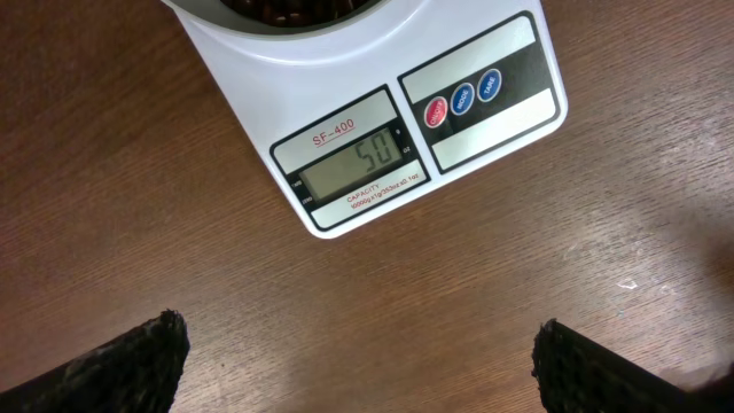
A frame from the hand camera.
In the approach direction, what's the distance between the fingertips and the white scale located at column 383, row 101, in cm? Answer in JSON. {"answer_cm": 11.8}
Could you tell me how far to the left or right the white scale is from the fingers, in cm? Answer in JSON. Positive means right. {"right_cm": 0.8}
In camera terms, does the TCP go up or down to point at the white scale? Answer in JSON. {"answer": "up"}
